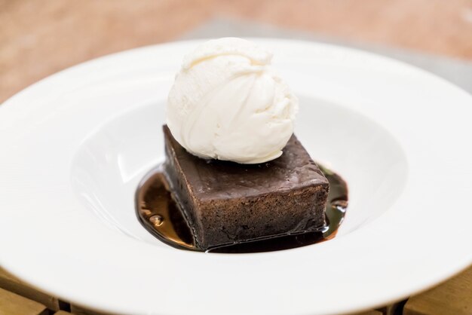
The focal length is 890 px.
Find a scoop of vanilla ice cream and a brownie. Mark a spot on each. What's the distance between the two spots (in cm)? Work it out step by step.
Scoop of vanilla ice cream: pixel (231, 104), depth ≈ 37.2 cm
Brownie: pixel (246, 195), depth ≈ 37.0 cm
Difference in the image plane ≈ 3.9 cm
Depth difference = 37.2 - 37.0 = 0.2 cm
Distance = √(difference in the image plane² + depth difference²) = √(3.9² + 0.2²) = 3.9 cm
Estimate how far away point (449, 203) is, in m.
0.354
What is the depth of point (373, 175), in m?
0.417
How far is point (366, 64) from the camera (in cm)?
46.9
